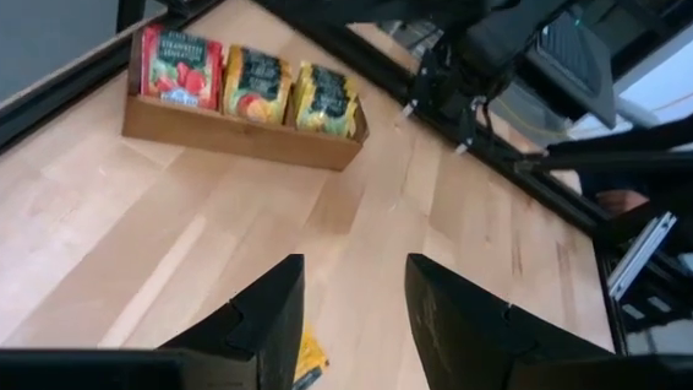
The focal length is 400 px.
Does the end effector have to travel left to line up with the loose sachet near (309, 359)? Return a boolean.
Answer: True
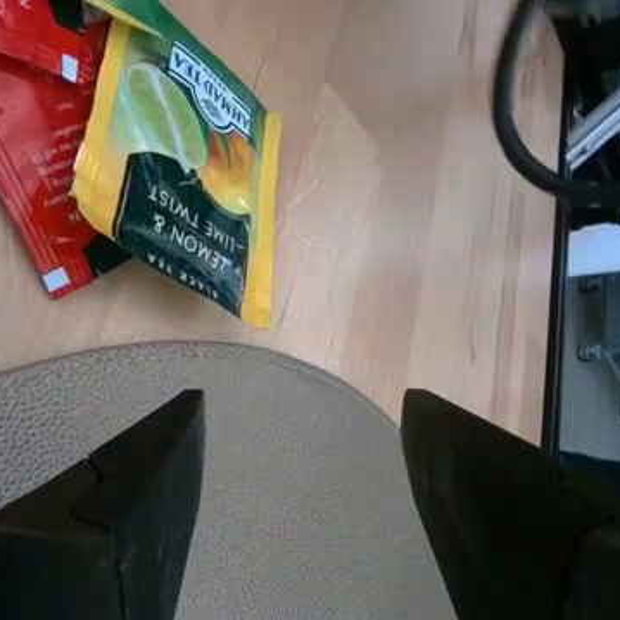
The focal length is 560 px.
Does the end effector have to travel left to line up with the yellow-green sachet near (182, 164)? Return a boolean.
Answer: True
